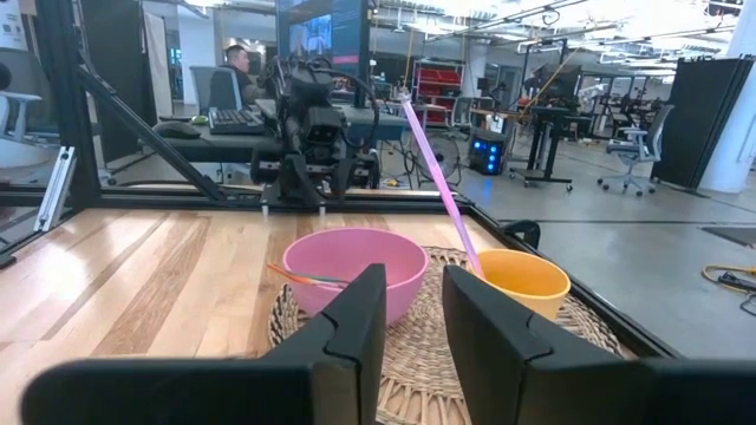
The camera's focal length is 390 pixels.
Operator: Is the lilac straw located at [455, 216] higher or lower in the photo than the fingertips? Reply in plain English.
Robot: The lilac straw located at [455, 216] is higher in the photo.
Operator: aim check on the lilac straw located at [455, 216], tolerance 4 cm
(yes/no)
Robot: No.
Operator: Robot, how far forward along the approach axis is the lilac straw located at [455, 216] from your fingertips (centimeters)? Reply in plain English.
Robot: Looking down the gripper's axis, the fingertips are behind the lilac straw located at [455, 216] by 18.0 cm.
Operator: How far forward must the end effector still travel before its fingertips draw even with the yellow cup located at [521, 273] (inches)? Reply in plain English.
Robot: Ignoring sideways offset, the yellow cup located at [521, 273] is ahead of the fingertips along the gripper's pointing direction by 8.3 in.
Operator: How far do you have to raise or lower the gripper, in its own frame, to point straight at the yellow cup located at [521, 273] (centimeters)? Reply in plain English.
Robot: The up/down offset of the yellow cup located at [521, 273] from the tool axis, in the tool frame, is 11.8 cm down.
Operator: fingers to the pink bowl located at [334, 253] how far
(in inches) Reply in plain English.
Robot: From the fingertips, the distance to the pink bowl located at [334, 253] comes to 14.2 in.
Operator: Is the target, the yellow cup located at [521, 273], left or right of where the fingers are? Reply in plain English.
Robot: Aligning the TCP with the yellow cup located at [521, 273] requires a shift to the right.
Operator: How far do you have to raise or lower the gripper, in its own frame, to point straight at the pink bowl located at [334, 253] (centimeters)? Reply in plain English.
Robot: In the end effector's frame, the vertical correction needed to align with the pink bowl located at [334, 253] is 15.2 cm down.
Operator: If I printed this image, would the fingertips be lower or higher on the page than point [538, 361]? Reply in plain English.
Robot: In the image, the fingertips appear higher than point [538, 361].
